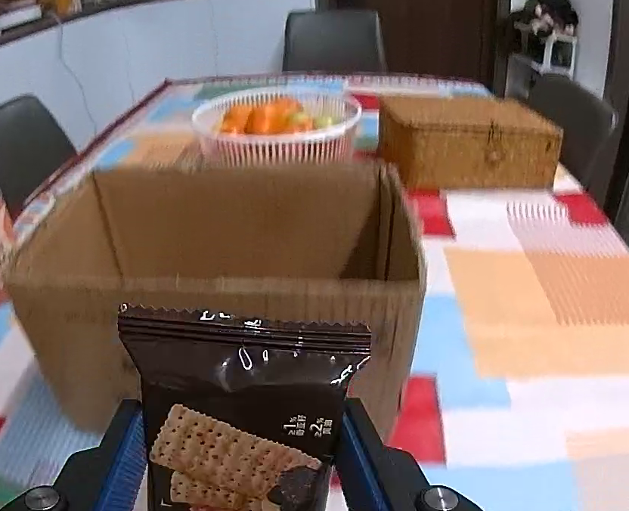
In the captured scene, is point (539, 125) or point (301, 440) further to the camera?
point (539, 125)

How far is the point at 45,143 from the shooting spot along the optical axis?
0.92 metres

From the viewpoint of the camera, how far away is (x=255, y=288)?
211mm

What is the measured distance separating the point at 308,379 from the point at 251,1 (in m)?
2.04

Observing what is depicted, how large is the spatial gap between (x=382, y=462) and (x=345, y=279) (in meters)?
0.29

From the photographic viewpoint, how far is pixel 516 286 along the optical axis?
1.483 ft

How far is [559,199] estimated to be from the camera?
60.7 centimetres

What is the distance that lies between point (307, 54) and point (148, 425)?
5.698ft

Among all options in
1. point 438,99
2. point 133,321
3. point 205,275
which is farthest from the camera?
point 438,99

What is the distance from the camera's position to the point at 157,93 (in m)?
1.12

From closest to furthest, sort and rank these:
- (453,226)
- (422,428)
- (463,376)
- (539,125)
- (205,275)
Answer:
(422,428), (463,376), (205,275), (453,226), (539,125)

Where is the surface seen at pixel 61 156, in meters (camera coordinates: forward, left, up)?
(0.959, 0.581, 0.241)

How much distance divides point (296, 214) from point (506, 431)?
9.03 inches

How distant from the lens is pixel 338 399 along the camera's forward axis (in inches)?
4.19

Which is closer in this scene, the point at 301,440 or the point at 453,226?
the point at 301,440

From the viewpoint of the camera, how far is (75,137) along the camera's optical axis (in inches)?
60.46

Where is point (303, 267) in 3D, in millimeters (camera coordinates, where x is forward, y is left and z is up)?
(377, 9, -10)

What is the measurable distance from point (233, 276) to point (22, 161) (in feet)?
2.51

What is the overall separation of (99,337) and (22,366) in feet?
0.64

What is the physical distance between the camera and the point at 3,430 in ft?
0.97

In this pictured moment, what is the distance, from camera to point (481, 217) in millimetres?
562

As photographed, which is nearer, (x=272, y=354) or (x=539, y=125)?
(x=272, y=354)

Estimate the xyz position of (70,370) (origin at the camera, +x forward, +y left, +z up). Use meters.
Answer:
(0.255, 0.150, -0.071)
